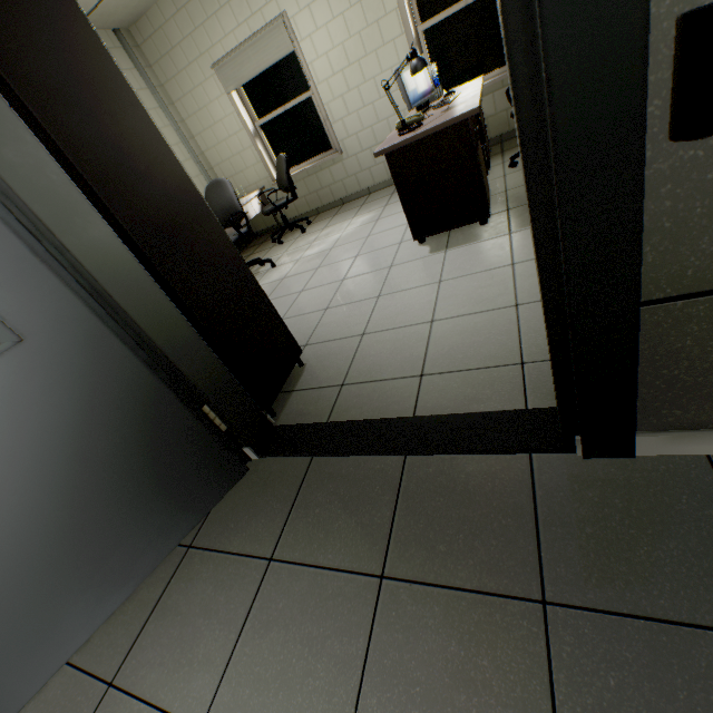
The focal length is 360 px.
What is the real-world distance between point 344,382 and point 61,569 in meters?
1.49

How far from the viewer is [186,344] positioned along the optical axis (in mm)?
1657

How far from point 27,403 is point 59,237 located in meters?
0.59

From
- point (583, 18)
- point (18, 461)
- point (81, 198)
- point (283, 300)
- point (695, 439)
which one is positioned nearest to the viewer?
point (583, 18)

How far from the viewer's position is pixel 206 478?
173 centimetres

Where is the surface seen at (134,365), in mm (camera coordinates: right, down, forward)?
(-899, 38, 1442)

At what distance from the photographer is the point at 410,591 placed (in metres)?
1.16

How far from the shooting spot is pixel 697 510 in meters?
1.02

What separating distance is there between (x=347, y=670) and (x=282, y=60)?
661 centimetres

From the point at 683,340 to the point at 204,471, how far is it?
186cm

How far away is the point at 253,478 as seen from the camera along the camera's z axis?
1.87m

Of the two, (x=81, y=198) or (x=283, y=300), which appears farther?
(x=283, y=300)

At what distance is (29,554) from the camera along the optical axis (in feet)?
4.31

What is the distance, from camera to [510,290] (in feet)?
7.20

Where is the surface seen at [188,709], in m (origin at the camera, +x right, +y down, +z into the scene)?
(-0.55, 1.15, 1.17)

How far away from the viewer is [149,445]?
1530 millimetres

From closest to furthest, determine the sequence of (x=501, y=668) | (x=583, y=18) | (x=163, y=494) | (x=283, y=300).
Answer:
(x=583, y=18) < (x=501, y=668) < (x=163, y=494) < (x=283, y=300)

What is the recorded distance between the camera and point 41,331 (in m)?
1.24

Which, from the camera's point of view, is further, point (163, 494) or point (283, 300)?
point (283, 300)

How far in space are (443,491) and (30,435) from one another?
1.51m

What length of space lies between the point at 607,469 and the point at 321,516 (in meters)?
1.09

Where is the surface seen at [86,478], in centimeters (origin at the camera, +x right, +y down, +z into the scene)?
(-106, 48, 139)

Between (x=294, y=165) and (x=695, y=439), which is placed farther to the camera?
(x=294, y=165)
